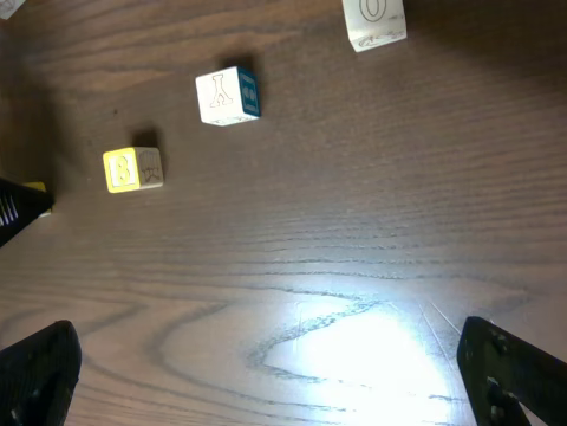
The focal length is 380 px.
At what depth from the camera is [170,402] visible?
32.1 cm

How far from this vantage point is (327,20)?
241mm

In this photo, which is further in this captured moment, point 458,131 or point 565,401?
point 458,131

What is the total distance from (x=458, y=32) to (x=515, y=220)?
0.111m

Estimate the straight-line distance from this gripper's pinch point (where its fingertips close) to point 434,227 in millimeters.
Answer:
174

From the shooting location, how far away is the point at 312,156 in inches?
10.06

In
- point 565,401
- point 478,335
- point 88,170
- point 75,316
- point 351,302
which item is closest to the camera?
point 565,401

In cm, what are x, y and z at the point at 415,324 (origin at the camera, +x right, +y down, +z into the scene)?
(8.3, 7.1, 24.8)

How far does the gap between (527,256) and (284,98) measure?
0.570 ft

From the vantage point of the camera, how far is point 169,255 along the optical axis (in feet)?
0.989

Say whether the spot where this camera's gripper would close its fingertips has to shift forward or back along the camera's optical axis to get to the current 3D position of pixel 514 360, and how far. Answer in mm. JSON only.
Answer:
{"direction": "back", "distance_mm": 18}

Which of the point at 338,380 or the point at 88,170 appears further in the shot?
the point at 88,170

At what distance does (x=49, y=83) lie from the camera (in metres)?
0.320

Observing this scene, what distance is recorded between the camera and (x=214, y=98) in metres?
0.239

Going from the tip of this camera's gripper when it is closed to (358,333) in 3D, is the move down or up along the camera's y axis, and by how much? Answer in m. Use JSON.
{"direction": "down", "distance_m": 0.046}

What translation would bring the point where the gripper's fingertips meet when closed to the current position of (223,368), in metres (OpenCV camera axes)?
(-0.041, 0.088, 0.204)

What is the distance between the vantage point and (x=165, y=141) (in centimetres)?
29.0

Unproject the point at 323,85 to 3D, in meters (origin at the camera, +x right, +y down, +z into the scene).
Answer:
(0.025, -0.082, 0.247)

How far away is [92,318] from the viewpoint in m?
0.338

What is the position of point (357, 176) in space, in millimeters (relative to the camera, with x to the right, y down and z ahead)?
(47, -23, 248)

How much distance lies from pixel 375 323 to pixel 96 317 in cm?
24.4

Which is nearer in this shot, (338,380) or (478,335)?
(478,335)

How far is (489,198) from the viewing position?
226 millimetres

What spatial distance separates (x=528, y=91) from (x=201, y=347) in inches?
10.94

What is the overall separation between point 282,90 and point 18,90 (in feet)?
0.836

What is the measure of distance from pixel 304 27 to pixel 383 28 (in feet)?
0.197

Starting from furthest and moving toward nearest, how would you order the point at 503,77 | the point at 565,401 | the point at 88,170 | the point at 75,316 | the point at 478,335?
1. the point at 75,316
2. the point at 88,170
3. the point at 503,77
4. the point at 478,335
5. the point at 565,401
